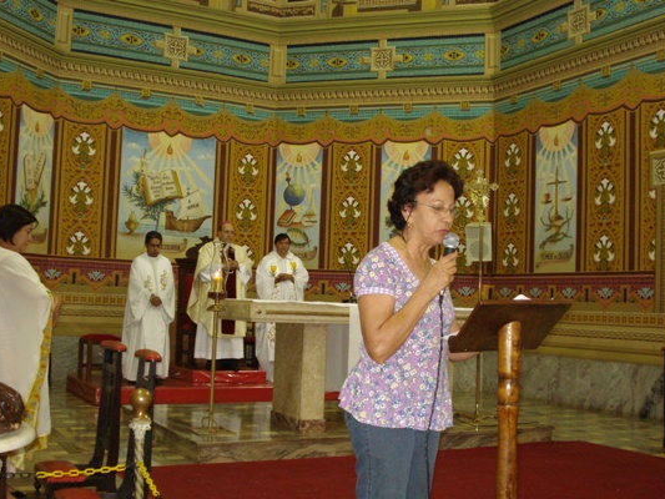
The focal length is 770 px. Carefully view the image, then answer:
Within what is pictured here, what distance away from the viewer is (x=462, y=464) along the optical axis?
5975 mm

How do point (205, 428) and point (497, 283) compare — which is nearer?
point (205, 428)

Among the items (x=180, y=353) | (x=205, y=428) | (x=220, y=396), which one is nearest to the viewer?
(x=205, y=428)

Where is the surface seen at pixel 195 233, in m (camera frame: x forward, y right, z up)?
(11.65, -2.07, 0.24)

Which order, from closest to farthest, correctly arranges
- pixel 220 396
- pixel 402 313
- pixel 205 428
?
pixel 402 313 < pixel 205 428 < pixel 220 396

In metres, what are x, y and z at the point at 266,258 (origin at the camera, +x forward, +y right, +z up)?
(10.43, -0.89, -0.13)

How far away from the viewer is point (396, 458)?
2.37m

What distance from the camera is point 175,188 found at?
11.6 m

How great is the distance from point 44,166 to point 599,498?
8.55m

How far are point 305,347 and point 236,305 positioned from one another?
2.22 feet

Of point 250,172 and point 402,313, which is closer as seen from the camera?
point 402,313

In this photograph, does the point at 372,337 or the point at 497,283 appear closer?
the point at 372,337

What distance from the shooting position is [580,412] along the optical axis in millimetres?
9304

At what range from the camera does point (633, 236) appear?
9.23 m

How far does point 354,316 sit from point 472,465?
1.46 m

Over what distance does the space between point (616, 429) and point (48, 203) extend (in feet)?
25.8

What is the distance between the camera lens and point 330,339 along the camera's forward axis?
293 inches

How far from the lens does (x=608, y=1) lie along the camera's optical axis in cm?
974

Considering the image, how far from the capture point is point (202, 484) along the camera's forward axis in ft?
16.3

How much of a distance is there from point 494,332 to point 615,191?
24.7ft

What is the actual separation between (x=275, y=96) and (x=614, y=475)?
27.4 feet

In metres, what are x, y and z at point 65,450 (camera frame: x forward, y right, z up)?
(5.92, -2.05, -1.55)

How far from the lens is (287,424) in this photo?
664 centimetres
